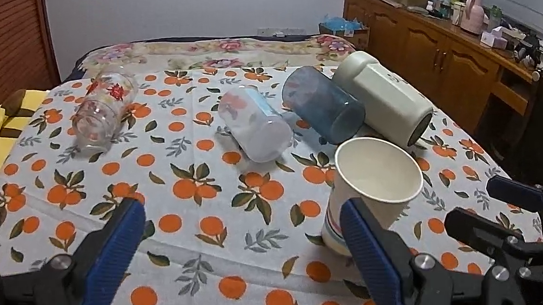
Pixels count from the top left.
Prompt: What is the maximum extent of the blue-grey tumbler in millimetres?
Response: 108 millimeters

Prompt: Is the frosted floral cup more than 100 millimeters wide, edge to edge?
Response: No

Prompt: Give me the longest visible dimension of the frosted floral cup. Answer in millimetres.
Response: 98 millimeters

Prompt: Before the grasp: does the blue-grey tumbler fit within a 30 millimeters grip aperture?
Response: No

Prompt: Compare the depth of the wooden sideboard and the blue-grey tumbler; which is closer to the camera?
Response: The blue-grey tumbler

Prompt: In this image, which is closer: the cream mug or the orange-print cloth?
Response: The orange-print cloth

